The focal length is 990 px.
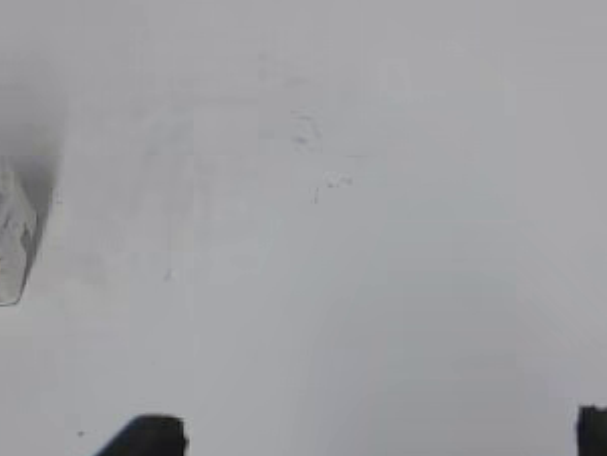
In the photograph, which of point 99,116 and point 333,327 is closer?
point 333,327

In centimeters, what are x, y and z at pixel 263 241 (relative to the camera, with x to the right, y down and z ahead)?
(-1.8, 0.6, 45.4)

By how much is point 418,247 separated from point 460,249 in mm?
19

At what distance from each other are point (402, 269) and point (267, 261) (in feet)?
0.20

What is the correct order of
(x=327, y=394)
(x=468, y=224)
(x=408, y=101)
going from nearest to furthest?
(x=327, y=394) < (x=468, y=224) < (x=408, y=101)

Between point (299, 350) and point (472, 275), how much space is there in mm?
85

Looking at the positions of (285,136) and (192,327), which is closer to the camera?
(192,327)

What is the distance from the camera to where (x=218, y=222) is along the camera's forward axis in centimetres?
46.1

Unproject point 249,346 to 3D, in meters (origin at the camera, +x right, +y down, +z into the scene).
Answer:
(-0.023, 0.050, 0.418)

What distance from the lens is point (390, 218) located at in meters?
0.46

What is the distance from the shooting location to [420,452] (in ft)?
1.25

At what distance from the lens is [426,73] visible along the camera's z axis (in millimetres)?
519

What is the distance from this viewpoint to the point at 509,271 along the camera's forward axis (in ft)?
1.43

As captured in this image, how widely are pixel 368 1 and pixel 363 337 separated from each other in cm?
22.5

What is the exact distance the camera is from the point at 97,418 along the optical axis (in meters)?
0.40

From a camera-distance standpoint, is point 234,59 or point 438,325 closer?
point 438,325

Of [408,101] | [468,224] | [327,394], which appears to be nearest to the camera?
[327,394]

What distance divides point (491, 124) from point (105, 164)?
7.47 inches

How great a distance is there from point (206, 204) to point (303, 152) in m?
0.06

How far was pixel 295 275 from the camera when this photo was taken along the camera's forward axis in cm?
44.0

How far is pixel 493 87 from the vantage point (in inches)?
20.08

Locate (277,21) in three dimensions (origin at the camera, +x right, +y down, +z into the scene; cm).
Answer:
(-1.4, -11.3, 55.1)

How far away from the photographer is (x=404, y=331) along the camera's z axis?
0.42m
